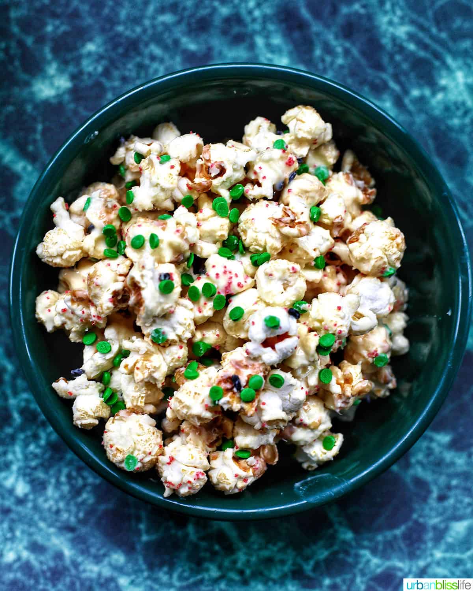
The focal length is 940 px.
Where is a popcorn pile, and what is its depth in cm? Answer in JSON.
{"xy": [225, 300], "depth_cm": 39.0}
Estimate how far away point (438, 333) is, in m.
0.43
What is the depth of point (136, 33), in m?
0.48
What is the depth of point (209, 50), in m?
0.48
